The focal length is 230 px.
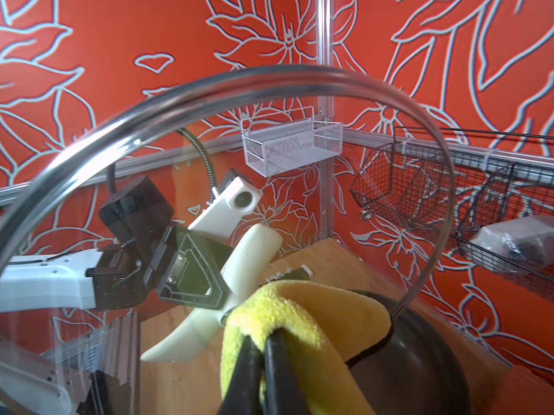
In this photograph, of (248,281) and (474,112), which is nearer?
(248,281)

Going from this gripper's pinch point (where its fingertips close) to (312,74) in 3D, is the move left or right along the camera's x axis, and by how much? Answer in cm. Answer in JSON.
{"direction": "right", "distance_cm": 1.7}

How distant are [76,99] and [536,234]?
2.817 feet

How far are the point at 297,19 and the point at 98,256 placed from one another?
0.727 m

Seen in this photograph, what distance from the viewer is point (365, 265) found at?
0.804 metres

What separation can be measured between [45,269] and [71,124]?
0.371 meters

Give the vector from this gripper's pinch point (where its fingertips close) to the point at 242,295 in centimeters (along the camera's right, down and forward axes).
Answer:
(-2.9, 3.2, 13.2)

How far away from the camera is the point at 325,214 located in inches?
37.16

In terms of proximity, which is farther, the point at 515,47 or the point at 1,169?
the point at 1,169

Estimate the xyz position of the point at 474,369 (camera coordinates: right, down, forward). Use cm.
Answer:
(40.8, 31.4, 51.7)

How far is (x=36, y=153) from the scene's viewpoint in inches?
18.82

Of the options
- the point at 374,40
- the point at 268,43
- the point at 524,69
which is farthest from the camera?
the point at 268,43

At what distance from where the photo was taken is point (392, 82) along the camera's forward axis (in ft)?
1.892

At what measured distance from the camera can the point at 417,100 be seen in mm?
536

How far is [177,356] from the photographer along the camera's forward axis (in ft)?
0.751

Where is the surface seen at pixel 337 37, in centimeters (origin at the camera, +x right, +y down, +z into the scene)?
(17.4, -46.1, 67.4)

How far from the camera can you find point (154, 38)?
511 mm

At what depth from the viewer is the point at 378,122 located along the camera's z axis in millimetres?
640

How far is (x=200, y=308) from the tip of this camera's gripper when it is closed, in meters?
0.160

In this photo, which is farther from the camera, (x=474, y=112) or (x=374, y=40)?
(x=374, y=40)

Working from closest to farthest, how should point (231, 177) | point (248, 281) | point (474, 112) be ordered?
1. point (248, 281)
2. point (231, 177)
3. point (474, 112)

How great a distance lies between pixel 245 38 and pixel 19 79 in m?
0.500

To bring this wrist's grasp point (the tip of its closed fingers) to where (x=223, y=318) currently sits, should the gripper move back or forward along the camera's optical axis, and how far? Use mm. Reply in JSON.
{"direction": "forward", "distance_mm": 130}

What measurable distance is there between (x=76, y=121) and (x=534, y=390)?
3.300 feet

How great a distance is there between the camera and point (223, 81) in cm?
7.1

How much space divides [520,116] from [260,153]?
48.0 centimetres

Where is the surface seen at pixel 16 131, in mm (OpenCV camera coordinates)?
(-548, -149, 451)
